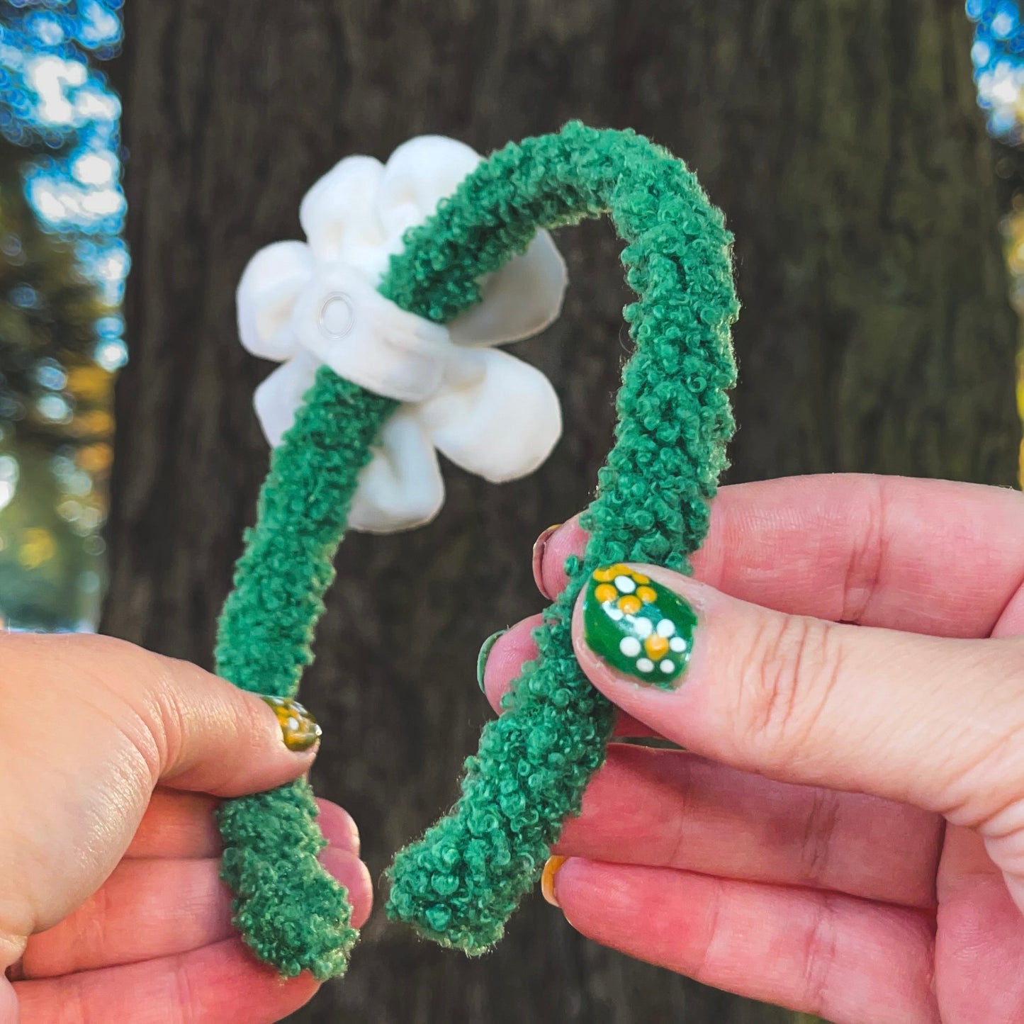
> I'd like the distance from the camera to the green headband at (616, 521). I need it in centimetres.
19.4 cm.
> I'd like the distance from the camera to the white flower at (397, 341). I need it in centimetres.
23.2 cm.
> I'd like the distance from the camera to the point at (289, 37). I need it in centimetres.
33.1 cm.
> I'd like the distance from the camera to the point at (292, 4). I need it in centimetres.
33.1 cm.
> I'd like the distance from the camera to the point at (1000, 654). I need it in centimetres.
19.2 cm.
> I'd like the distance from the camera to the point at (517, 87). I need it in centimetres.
31.9 cm.
